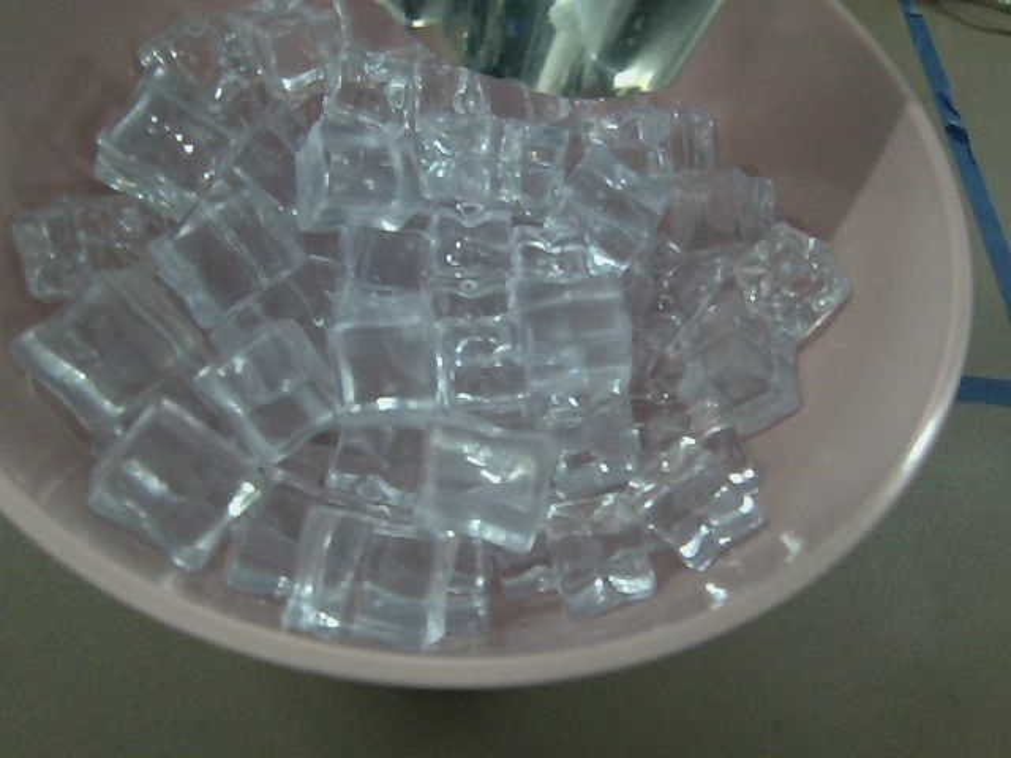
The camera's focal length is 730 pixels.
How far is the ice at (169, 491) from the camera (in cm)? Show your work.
Actual span ≈ 2.3 cm
Edges: (142, 534), (210, 429)
Apparent span = √((210 - 142)² + (534 - 429)²) = 125 px
Depth = focal length × actual span / apparent span = 730 × 2.3 / 125 = 13.4 cm
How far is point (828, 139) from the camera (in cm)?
18.3
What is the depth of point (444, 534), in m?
0.135
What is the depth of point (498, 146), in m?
0.191
